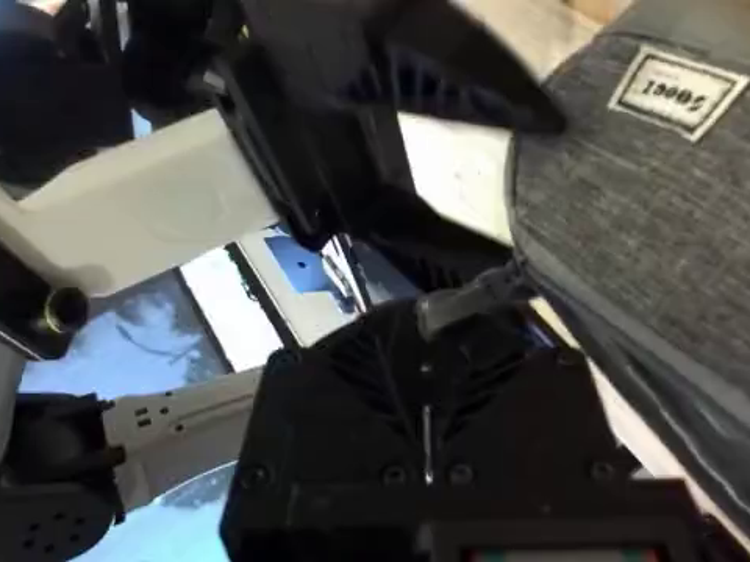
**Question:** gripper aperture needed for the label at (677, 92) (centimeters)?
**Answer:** 2.0 cm.

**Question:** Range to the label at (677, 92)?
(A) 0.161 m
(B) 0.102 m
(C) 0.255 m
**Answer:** A

